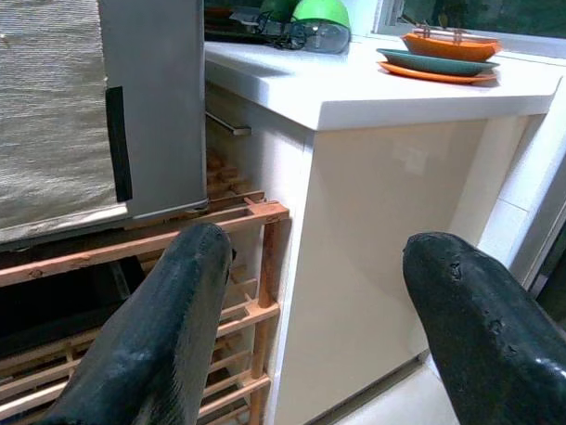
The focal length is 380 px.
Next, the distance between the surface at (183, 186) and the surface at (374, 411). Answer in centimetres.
76.1
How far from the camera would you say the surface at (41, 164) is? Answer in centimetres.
34.3
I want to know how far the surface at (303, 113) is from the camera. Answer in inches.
16.8
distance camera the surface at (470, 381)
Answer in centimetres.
6.9
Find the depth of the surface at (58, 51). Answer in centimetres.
31.3
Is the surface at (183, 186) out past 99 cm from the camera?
Nope.
